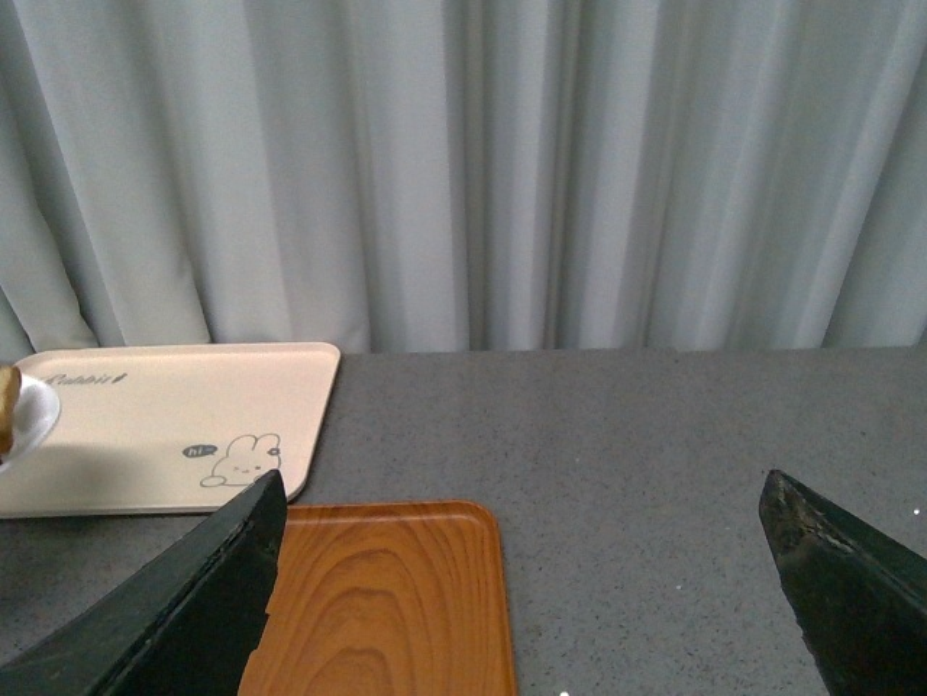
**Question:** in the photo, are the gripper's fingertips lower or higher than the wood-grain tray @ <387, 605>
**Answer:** higher

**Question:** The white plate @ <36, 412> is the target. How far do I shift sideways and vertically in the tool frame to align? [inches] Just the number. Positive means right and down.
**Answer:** -12.3, 6.7

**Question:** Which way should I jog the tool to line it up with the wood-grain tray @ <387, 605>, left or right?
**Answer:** left

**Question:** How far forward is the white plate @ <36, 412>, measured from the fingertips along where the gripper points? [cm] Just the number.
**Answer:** 25.4

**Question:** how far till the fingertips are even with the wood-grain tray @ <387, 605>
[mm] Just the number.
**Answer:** 183

